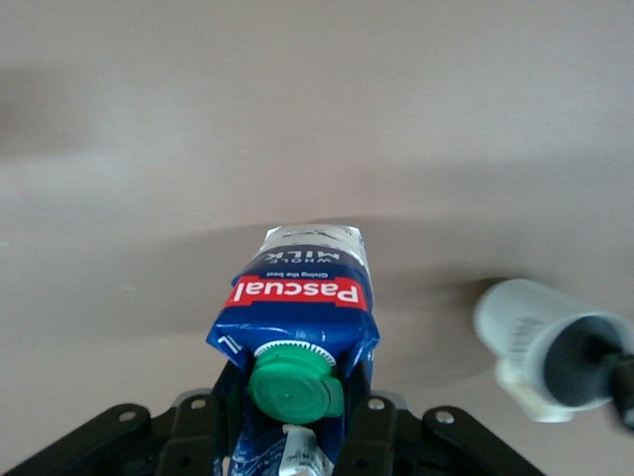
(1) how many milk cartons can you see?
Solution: just one
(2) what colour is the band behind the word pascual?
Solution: the band is red.
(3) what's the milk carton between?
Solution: it's between the two black jaws of the gripper.
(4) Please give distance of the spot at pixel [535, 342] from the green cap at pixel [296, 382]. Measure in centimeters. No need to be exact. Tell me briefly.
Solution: About 23 cm, straight-line.
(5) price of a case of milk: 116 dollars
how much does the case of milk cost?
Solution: the case of milk costs 116 dollars.
